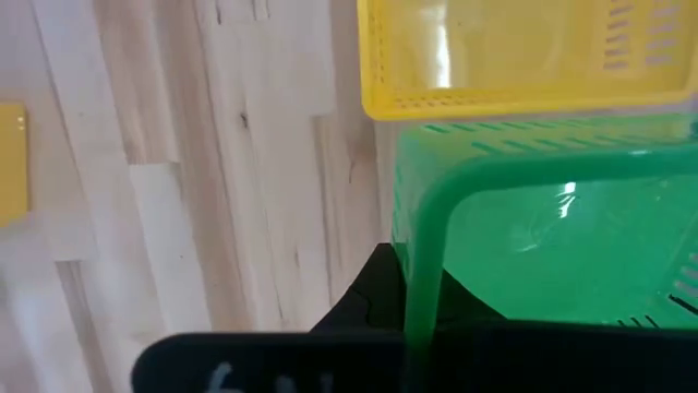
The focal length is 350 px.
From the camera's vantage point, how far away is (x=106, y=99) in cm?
27.5

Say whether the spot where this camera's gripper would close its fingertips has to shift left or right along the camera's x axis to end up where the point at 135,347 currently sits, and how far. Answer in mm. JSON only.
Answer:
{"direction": "left", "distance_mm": 32}

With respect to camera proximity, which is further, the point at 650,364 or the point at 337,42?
the point at 337,42

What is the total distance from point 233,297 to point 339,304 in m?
0.281

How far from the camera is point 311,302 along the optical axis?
1.040 feet

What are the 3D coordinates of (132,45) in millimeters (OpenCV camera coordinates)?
(-167, -115, 264)

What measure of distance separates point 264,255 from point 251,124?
111mm

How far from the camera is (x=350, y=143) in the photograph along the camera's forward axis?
27.8 cm

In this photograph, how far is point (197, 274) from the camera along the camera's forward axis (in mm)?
313

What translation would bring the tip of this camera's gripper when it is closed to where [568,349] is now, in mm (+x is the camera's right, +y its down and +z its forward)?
(11, -3, -75)

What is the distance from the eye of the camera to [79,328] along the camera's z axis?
1.092 feet

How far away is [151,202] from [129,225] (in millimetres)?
31

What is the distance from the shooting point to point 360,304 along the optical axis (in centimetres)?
6.7

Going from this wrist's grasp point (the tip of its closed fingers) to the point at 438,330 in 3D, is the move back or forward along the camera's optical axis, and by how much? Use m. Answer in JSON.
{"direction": "back", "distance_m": 0.048}

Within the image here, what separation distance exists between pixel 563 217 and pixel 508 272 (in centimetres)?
3.6

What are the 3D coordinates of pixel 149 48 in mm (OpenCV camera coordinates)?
(-154, -113, 264)

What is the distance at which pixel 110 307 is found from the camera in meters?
0.325

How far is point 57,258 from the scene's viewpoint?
314mm

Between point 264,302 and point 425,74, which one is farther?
point 264,302

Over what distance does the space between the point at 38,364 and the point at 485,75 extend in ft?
1.594

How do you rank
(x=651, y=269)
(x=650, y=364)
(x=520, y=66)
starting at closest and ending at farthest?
(x=650, y=364) < (x=651, y=269) < (x=520, y=66)

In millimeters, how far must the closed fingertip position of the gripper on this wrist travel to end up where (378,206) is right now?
182

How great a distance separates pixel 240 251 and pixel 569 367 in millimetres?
298

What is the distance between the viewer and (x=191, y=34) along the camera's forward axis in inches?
10.25

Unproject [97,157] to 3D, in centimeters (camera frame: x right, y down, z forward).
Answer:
(-21.1, -3.3, 28.8)

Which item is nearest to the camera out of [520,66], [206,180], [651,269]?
[651,269]
